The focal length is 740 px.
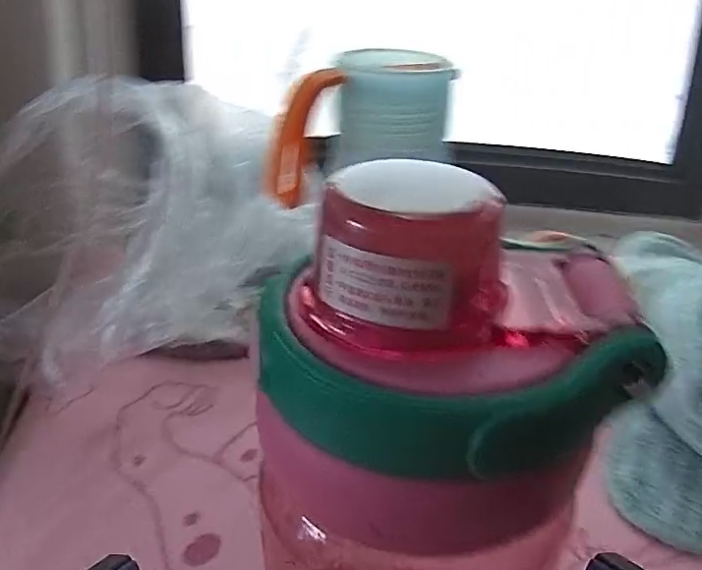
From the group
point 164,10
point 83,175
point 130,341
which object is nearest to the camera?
point 130,341

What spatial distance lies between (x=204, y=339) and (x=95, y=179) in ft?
0.358

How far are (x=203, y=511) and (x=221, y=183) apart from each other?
5.98 inches

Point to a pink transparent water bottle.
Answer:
(395,484)

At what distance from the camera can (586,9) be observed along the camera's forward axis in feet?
1.795

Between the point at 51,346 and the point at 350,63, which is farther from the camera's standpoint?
the point at 51,346

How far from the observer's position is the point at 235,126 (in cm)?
35.0

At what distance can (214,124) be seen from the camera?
1.135 ft

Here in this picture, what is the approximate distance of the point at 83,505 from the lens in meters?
0.293

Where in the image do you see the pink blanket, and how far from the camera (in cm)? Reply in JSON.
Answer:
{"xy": [125, 484], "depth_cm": 30.4}

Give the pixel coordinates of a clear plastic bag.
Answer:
[105,228]

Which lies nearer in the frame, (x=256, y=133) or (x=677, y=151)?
(x=256, y=133)

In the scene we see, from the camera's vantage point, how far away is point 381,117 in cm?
29.6

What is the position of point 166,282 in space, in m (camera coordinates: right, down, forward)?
(-0.087, -0.002, 0.340)

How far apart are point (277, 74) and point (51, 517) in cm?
41.6

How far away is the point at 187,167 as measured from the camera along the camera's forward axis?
0.334 metres

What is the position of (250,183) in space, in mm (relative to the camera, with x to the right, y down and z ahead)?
(-48, -49, 347)

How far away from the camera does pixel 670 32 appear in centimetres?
54.5

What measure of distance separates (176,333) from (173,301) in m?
0.017

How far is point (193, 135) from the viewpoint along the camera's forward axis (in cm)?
33.7
